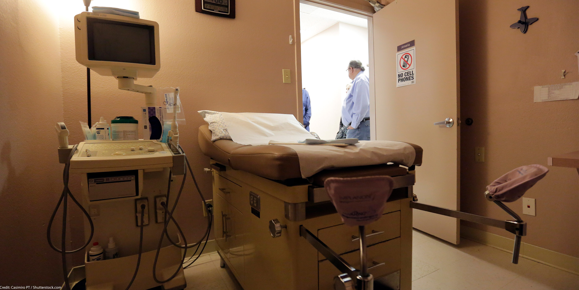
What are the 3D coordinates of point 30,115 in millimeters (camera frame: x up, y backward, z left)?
(125, -1117, 1108)

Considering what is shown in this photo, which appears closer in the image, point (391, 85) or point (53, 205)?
point (53, 205)

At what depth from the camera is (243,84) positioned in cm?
191

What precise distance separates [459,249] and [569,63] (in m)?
1.26

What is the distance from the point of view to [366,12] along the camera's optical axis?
249 centimetres

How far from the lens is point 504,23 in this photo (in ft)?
5.51

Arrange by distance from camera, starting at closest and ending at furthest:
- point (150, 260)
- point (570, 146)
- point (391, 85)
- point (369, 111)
point (150, 260) < point (570, 146) < point (391, 85) < point (369, 111)

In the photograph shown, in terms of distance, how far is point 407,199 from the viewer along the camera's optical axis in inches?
40.6

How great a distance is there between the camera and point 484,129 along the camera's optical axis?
5.96 feet

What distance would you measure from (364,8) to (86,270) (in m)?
2.75

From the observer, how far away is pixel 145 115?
1258mm

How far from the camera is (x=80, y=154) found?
943 millimetres

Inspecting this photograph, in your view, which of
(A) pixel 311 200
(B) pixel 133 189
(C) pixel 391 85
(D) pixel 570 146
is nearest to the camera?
(A) pixel 311 200

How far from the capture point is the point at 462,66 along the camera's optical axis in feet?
6.38

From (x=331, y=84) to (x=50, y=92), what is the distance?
3868mm

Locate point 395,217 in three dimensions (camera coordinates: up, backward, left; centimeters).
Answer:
(-28, -101, -41)

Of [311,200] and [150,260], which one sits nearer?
[311,200]

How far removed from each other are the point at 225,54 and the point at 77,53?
953mm

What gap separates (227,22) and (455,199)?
2003 mm

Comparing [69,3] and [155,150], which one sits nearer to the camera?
[155,150]

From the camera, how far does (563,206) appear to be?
148 centimetres

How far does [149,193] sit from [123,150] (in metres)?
0.27

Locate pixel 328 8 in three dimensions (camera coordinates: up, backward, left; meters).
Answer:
(1.21, -2.31, -0.34)
